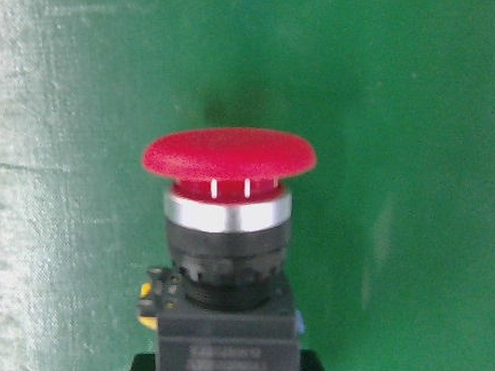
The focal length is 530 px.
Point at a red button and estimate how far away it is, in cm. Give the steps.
Location: (221, 165)
Opposite edges: (143, 164), (314, 164)
Size in the image = 314 - 143 = 171 px
Physical size: about 3.9 cm
Distance from the camera = focal length * physical size / size in the image = 530 * 3.9 / 171 = 12.1 cm
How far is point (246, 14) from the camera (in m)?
0.140
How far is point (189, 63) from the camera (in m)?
0.145
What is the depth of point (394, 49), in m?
0.140
